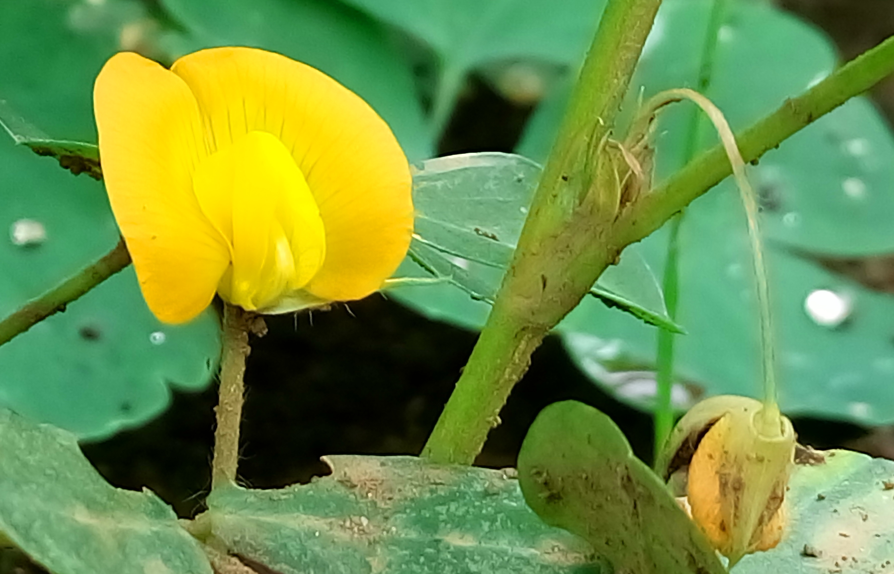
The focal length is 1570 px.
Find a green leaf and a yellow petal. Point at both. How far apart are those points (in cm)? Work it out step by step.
Green leaf: at (490, 236), depth: about 8.0 cm
Yellow petal: at (157, 184), depth: about 6.8 cm
Difference in the image plane: about 1.5 cm
Depth difference = 8.0 - 6.8 = 1.2 cm
Total distance = sqrt(difference in the image plane^2 + depth difference^2) = sqrt(1.5^2 + 1.2^2) = 1.9 cm
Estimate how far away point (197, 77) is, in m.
0.072
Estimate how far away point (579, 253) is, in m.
0.070
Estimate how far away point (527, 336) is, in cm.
7.3
